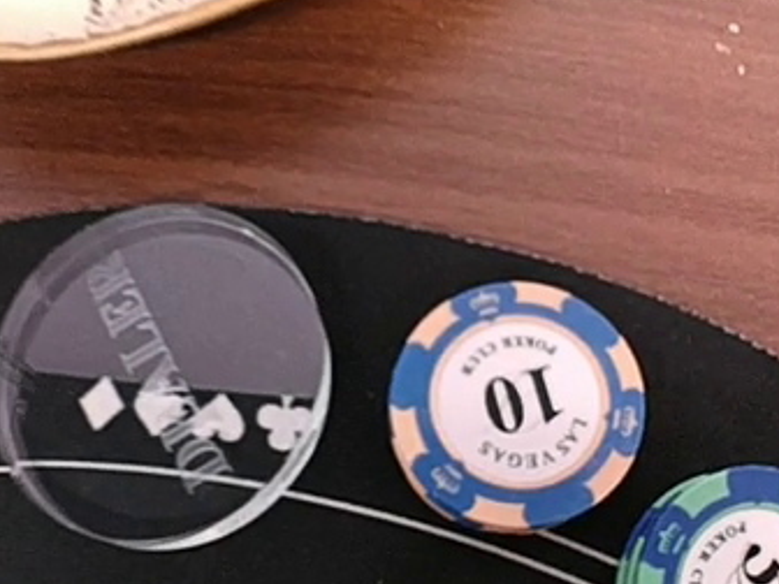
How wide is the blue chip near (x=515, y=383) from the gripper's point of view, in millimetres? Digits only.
39

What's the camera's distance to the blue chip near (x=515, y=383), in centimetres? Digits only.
12.1

